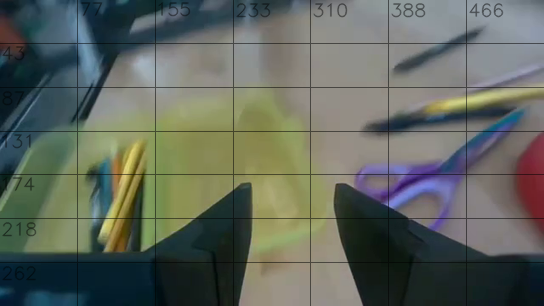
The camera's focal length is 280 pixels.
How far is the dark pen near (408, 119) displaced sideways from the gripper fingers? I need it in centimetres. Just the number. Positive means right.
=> +13.3
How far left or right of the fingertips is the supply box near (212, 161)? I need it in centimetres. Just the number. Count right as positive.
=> -7.6
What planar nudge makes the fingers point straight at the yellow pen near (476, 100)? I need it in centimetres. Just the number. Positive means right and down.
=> (+20.0, -0.8)
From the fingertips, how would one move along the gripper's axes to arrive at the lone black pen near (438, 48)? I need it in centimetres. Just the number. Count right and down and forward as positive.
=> (+21.8, -5.8, +30.6)
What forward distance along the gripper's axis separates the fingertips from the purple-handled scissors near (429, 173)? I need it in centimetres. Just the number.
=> 11.6
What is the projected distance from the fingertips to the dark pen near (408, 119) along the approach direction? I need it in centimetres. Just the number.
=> 18.6
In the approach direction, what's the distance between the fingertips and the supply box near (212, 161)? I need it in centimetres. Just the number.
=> 18.5
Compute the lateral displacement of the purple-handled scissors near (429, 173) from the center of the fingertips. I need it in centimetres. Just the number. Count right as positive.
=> +12.4
